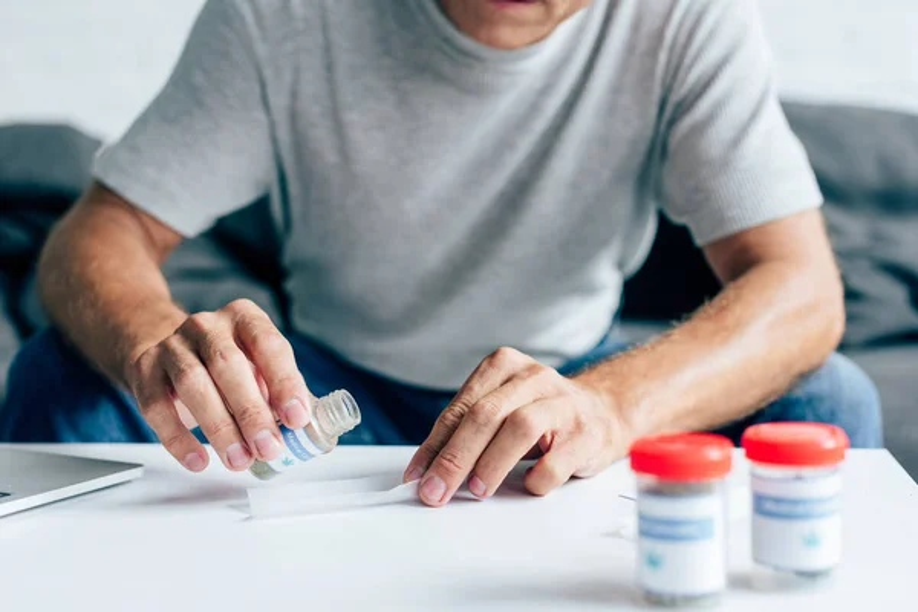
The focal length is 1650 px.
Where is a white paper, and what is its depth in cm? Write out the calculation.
Pixel: (329, 496)
Edge pixels: (250, 504), (416, 488)
Span in the image = sqrt((416 - 250)**2 + (504 - 488)**2) = 167 px
Real span ~ 8.9 cm
Depth = focal length * real span / span in the image = 1650 * 8.9 / 167 = 87.9 cm
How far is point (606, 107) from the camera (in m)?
1.229
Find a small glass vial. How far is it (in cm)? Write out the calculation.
Pixel: (681, 517)
Edge pixels: (681, 605), (684, 433)
Span in the image = sqrt((684 - 681)**2 + (605 - 433)**2) = 172 px
Real span ~ 7.3 cm
Depth = focal length * real span / span in the image = 1650 * 7.3 / 172 = 70.0 cm
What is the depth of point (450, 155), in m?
1.220
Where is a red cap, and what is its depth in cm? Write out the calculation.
Pixel: (796, 444)
Edge pixels: (742, 442), (849, 444)
Span in the image = sqrt((849 - 742)**2 + (444 - 442)**2) = 107 px
Real span ~ 4.7 cm
Depth = focal length * real span / span in the image = 1650 * 4.7 / 107 = 72.5 cm
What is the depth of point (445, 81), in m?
1.210
